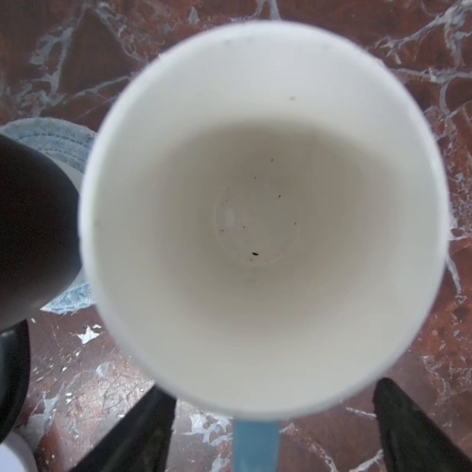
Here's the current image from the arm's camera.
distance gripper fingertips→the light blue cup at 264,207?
0.095 meters.
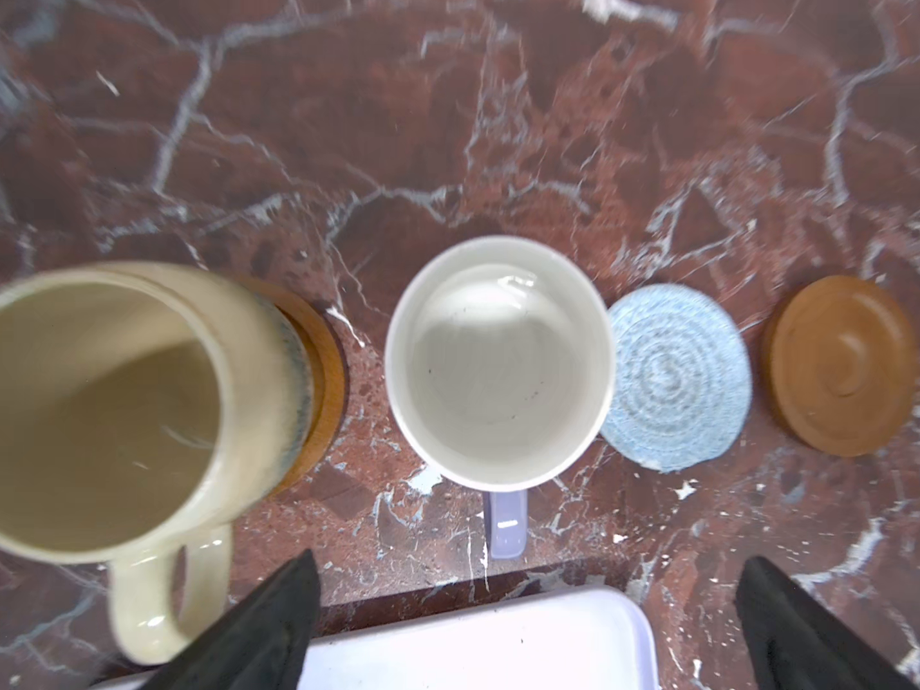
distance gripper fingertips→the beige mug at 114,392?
0.208 meters.
